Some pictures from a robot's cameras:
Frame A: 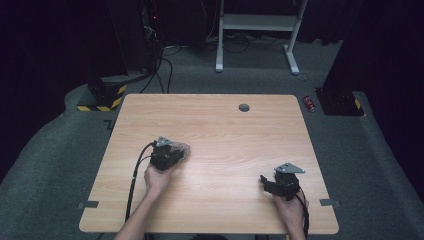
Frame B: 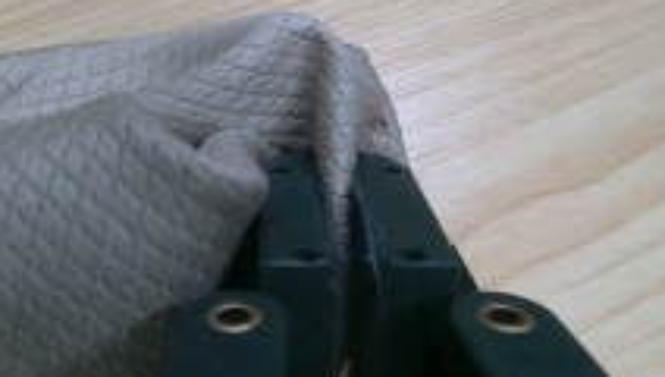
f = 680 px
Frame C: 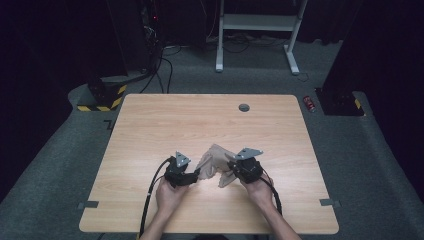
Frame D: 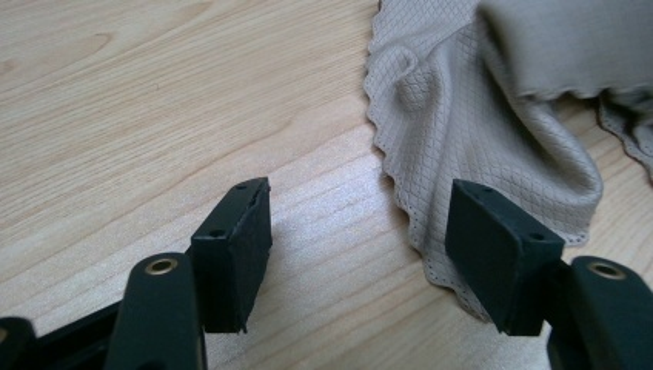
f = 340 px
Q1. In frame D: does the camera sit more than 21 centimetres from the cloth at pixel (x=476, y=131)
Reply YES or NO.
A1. NO

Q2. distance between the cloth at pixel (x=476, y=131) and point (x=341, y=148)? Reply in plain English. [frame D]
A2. From the cloth at pixel (x=476, y=131) to point (x=341, y=148) it is 4.7 centimetres.

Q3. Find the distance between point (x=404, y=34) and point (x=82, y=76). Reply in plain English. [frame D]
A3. distance from point (x=404, y=34) to point (x=82, y=76) is roughly 14.7 centimetres

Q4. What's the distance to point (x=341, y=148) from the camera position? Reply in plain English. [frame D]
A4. Relative to the camera, point (x=341, y=148) sits at a depth of 12.8 centimetres.

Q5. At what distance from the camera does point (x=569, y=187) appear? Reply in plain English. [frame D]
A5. The distance between the lens and point (x=569, y=187) is 9.9 centimetres.

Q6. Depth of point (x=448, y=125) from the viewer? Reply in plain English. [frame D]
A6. The camera's distance to point (x=448, y=125) comes out to 10.6 centimetres.

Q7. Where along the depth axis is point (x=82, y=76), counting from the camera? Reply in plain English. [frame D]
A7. The estimated depth of point (x=82, y=76) from the camera is 14.6 centimetres.

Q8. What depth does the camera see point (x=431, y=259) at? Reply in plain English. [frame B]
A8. Along the camera's viewing axis, point (x=431, y=259) is 8.1 centimetres out.

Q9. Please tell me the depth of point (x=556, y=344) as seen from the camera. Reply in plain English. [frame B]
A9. Point (x=556, y=344) sits 7.0 centimetres from the camera.

